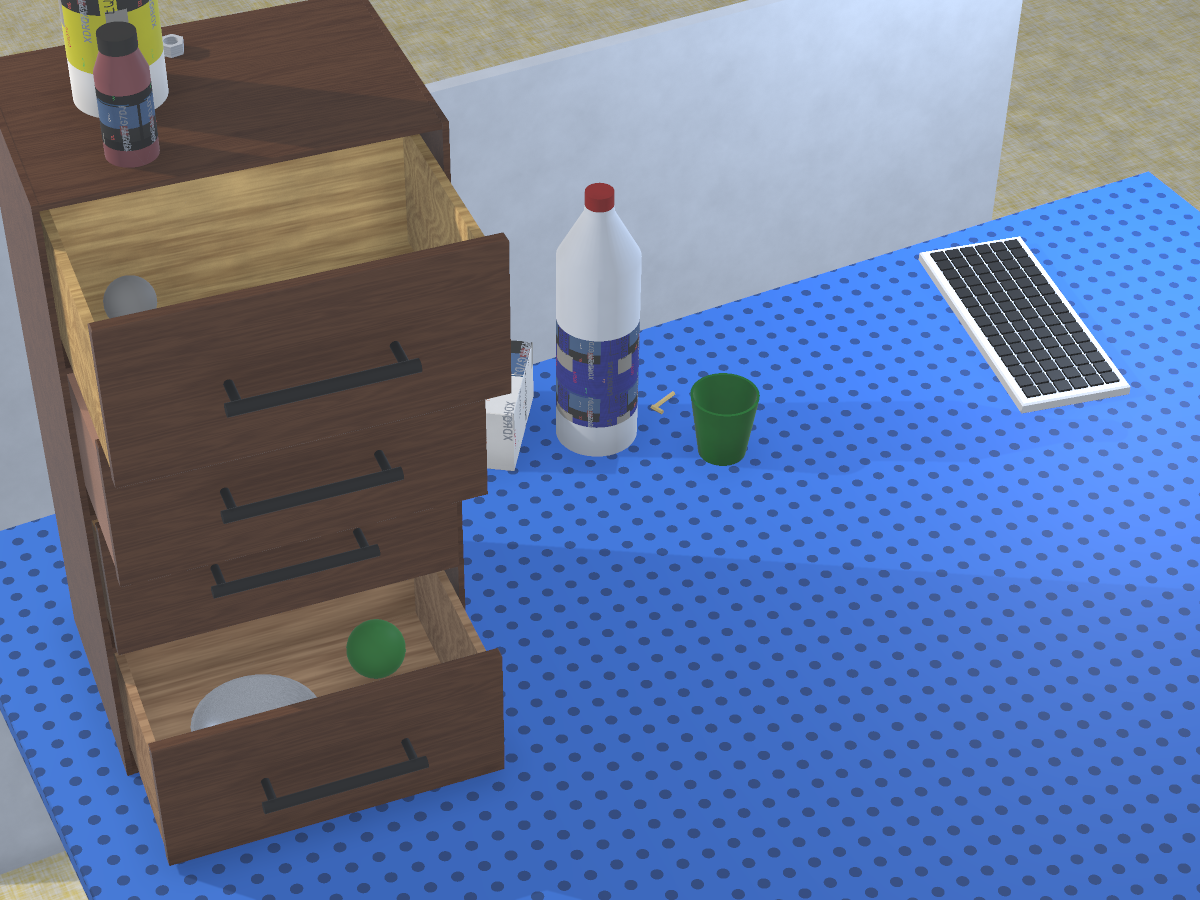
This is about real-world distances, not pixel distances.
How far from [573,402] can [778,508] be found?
0.24 meters

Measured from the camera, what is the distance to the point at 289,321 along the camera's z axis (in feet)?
5.75

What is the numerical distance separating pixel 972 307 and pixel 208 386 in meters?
1.23

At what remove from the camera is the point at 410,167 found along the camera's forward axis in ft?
6.46

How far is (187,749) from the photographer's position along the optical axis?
2.03 m

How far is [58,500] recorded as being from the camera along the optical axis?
2.20m

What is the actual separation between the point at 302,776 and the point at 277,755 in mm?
40

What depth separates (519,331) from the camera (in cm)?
306.7

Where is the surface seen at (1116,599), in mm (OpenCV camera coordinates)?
(519, 150, 2398)

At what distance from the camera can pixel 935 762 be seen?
7.300 feet

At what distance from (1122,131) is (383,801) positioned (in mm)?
2915

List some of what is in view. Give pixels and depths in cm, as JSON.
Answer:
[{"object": "keyboard", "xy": [1023, 325], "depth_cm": 272.0}, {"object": "bottle", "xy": [597, 330], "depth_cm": 245.1}]

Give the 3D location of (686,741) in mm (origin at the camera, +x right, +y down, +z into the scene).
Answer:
(81, 274, 2242)

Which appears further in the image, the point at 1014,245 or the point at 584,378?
the point at 1014,245

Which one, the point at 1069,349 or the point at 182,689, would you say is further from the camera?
the point at 1069,349

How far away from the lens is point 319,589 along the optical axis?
213.4 centimetres

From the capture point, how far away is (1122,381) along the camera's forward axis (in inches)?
104.24

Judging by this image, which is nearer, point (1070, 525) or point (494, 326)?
point (494, 326)
